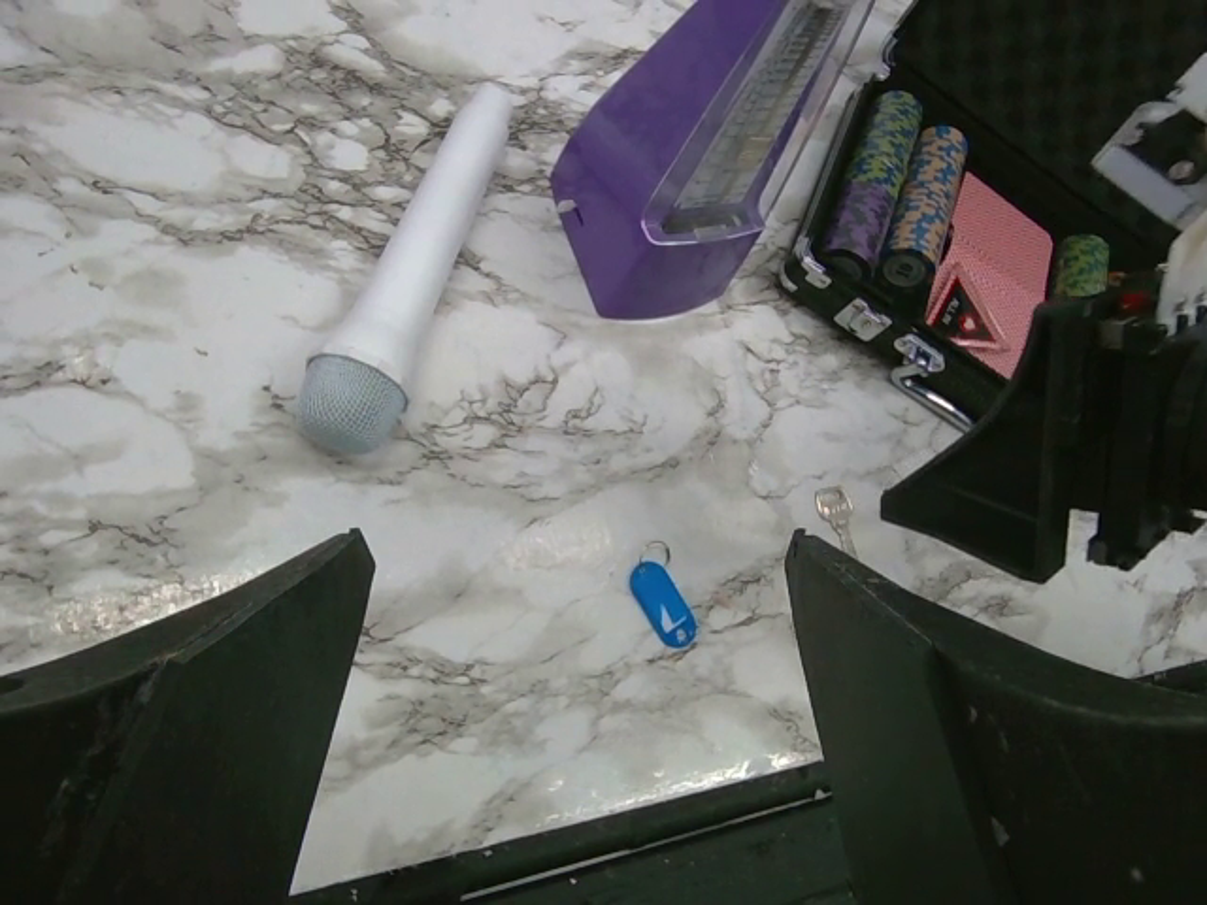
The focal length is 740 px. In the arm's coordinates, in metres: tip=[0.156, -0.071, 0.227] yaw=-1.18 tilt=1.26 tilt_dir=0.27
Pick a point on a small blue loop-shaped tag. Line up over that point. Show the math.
Small blue loop-shaped tag: pixel (651, 585)
Spot straight below the gripper: (430, 658)
Gap right in the image ≈ 0.110 m
Gap up in the image ≈ 0.040 m
Image right, in the arm's axes = (cos(yaw), sin(yaw)) = (cos(-1.18), sin(-1.18)) = (0.381, -0.925)
Image up, in the arm's axes = (-sin(yaw), cos(yaw)) = (0.925, 0.381)
Move = gap right · image right + gap up · image up = 0.110 · (0.381, -0.925) + 0.040 · (0.925, 0.381) = (0.079, -0.087) m
Goal = tip + move = (0.156, -0.071) + (0.079, -0.087) = (0.235, -0.158) m
Length of the move = √(0.079² + (-0.087)²) = 0.118 m
Lined up to begin with (within 0.02 m)? 0.118 ≥ 0.02, so no
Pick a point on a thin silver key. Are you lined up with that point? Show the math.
Thin silver key: pixel (836, 508)
Spot straight below the gripper: (430, 658)
Gap right in the image ≈ 0.236 m
Gap up in the image ≈ 0.097 m
Image right, in the arm's axes = (cos(yaw), sin(yaw)) = (cos(-1.18), sin(-1.18)) = (0.381, -0.925)
Image up, in the arm's axes = (-sin(yaw), cos(yaw)) = (0.925, 0.381)
Move = gap right · image right + gap up · image up = 0.236 · (0.381, -0.925) + 0.097 · (0.925, 0.381) = (0.180, -0.181) m
Goal = tip + move = (0.156, -0.071) + (0.180, -0.181) = (0.336, -0.252) m
Length of the move = √(0.180² + (-0.181)²) = 0.255 m
Lined up (within 0.02 m)? 0.255 ≥ 0.02, so no
